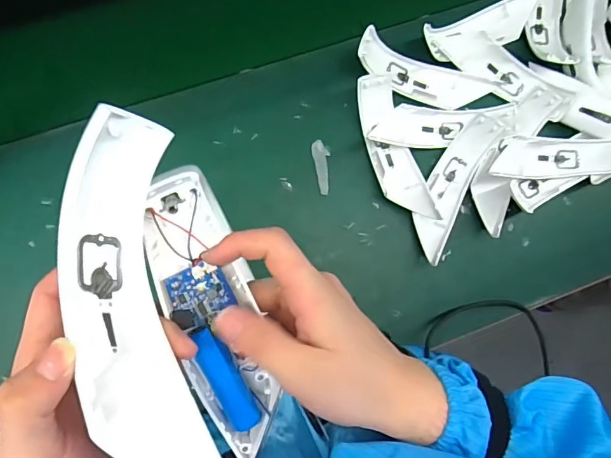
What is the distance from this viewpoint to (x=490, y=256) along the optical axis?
568 millimetres

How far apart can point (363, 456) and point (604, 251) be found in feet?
1.569

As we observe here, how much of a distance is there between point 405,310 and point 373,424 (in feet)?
1.046

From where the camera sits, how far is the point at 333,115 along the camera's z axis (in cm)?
56.5

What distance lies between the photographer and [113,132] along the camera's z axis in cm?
21.4

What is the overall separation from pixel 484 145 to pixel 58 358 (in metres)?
0.508

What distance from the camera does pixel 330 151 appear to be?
0.562 m

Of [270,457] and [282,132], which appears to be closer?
[270,457]

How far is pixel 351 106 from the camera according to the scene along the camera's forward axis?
0.565 metres

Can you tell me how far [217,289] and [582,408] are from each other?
22.4 cm

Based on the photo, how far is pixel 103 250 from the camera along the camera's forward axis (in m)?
0.229

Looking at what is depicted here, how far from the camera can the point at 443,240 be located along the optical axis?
541mm

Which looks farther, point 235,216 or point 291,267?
point 235,216

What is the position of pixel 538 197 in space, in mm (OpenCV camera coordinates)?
(284, -38, 565)

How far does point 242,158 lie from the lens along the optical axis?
1.808 feet

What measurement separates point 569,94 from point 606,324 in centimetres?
114.3

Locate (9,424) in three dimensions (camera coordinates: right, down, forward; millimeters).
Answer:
(-110, 72, 172)

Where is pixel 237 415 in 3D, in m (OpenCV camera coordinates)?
(-0.040, 0.108, 0.270)

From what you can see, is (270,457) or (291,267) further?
(270,457)

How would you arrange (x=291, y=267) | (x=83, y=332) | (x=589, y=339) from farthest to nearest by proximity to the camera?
(x=589, y=339), (x=291, y=267), (x=83, y=332)

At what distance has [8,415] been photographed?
17.2 centimetres

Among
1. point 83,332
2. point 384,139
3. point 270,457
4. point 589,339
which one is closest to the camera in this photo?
point 83,332

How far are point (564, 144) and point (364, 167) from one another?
24.8cm
